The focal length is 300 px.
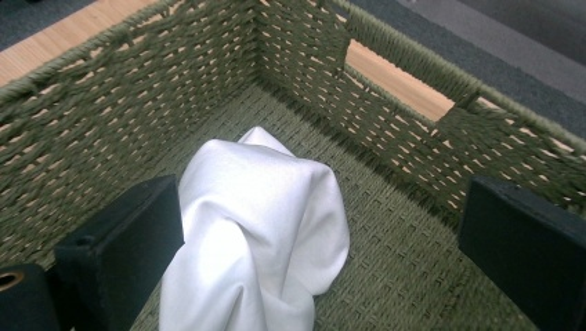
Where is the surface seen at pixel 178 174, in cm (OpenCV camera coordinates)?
(-9.5, 0.8, 25.0)

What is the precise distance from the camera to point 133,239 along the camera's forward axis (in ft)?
0.217

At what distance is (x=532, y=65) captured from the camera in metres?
1.178

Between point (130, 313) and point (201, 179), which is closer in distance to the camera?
point (130, 313)

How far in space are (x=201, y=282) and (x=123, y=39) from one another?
0.142 meters

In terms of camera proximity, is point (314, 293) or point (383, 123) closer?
point (314, 293)

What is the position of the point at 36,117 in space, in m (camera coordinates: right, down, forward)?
(-0.136, -0.025, 0.159)

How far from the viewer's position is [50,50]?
31.1 cm

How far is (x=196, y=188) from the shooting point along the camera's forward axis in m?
0.154

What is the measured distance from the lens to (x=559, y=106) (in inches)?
43.03

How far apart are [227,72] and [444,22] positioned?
52.12 inches

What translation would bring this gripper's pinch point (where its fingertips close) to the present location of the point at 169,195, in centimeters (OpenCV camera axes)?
(-4.3, 0.2, -3.0)

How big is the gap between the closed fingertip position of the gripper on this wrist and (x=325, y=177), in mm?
90

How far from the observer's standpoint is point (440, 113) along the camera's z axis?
0.984 feet

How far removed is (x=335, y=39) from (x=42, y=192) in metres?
0.214

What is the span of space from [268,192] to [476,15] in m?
1.536

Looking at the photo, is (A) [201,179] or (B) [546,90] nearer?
(A) [201,179]

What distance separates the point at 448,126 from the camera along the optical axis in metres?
0.193

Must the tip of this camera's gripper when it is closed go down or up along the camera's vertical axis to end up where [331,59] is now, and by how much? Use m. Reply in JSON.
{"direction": "up", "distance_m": 0.085}

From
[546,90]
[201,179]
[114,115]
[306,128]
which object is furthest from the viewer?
[546,90]

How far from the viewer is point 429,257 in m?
0.230

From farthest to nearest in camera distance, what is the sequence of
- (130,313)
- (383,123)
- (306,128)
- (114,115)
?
(306,128) > (383,123) > (114,115) > (130,313)

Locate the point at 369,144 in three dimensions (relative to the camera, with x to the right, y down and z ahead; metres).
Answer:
(0.067, -0.018, 0.260)

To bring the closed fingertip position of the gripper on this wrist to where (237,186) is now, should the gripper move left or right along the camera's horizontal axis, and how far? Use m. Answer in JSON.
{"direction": "left", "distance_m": 0.038}

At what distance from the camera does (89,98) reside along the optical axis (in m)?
0.174

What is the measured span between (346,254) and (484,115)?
0.407ft

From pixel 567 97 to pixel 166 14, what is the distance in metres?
1.455
